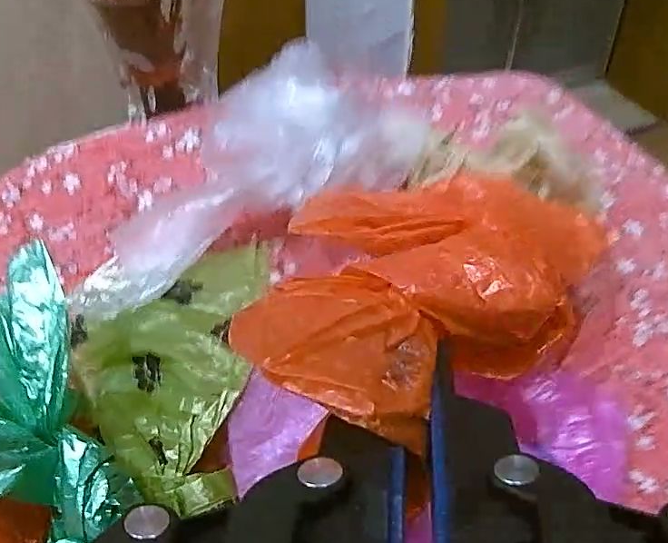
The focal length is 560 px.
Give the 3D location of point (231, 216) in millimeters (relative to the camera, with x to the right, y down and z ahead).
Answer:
(-43, -23, 233)

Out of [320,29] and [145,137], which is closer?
[145,137]

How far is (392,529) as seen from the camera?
7.3 centimetres

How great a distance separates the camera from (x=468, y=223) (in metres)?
0.143

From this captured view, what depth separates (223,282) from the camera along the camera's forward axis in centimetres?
21.6

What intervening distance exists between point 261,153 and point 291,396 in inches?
4.00

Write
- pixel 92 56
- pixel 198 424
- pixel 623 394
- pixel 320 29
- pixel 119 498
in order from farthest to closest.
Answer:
pixel 320 29 > pixel 92 56 > pixel 623 394 > pixel 198 424 > pixel 119 498

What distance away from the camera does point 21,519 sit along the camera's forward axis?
13.9 centimetres

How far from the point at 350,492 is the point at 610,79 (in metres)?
1.900

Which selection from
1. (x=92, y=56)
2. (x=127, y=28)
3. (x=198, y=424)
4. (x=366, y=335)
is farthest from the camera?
(x=92, y=56)

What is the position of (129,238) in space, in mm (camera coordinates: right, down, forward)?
(-92, -13, 239)

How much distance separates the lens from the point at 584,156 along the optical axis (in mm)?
287

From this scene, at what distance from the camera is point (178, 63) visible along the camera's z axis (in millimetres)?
462

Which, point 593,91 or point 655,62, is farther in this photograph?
point 593,91

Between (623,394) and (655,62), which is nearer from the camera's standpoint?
(623,394)

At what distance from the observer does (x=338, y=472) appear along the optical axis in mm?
80

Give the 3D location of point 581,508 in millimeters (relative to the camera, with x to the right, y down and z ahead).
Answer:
(33, 34, 68)

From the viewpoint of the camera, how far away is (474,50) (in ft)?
4.466

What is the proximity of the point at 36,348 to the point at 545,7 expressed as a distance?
1.558 m

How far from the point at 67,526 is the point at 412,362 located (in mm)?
113

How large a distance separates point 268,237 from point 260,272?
31mm

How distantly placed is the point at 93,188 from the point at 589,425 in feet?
0.794

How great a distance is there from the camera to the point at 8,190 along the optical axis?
10.12 inches
